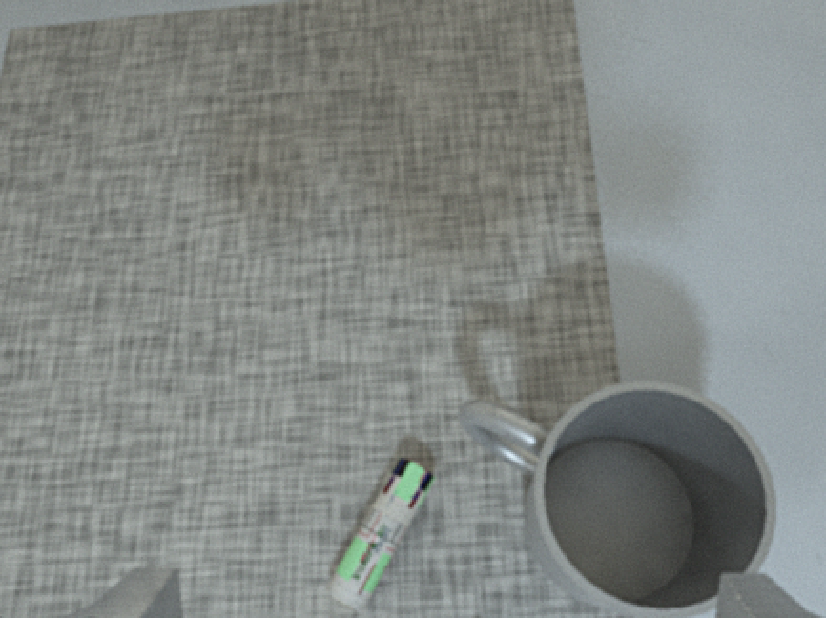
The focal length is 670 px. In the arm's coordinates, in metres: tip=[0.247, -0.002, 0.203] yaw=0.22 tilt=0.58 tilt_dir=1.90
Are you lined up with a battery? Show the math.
Battery: at (380, 535)
Going straight down, the gripper lands at: (477, 595)
Offset right in the picture ≈ -0.041 m
Offset up in the picture ≈ 0.024 m
Picture right, in the arm's axes = (cos(yaw), sin(yaw)) = (cos(0.22), sin(0.22)) = (0.976, 0.218)
Picture up, in the arm's axes = (-sin(yaw), cos(yaw)) = (-0.218, 0.976)
Move = offset right * picture right + offset up * picture up = -0.041 * (0.976, 0.218) + 0.024 * (-0.218, 0.976) = (-0.045, 0.014) m
Goal = tip + move = (0.247, -0.002) + (-0.045, 0.014) = (0.202, 0.012) m
Length of the move = sqrt((-0.045)^2 + 0.014^2) = 0.047 m
Lined up (within 0.02 m)? 0.047 >= 0.02, so no
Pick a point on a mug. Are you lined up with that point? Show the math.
Mug: at (638, 496)
Going straight down, the gripper lands at: (477, 595)
Offset right in the picture ≈ 0.071 m
Offset up in the picture ≈ 0.043 m
Picture right, in the arm's axes = (cos(yaw), sin(yaw)) = (cos(0.22), sin(0.22)) = (0.976, 0.218)
Picture up, in the arm's axes = (-sin(yaw), cos(yaw)) = (-0.218, 0.976)
Move = offset right * picture right + offset up * picture up = 0.071 * (0.976, 0.218) + 0.043 * (-0.218, 0.976) = (0.060, 0.057) m
Goal = tip + move = (0.247, -0.002) + (0.060, 0.057) = (0.307, 0.055) m
Length of the move = sqrt(0.060^2 + 0.057^2) = 0.083 m
Lined up (within 0.02 m)? 0.083 >= 0.02, so no
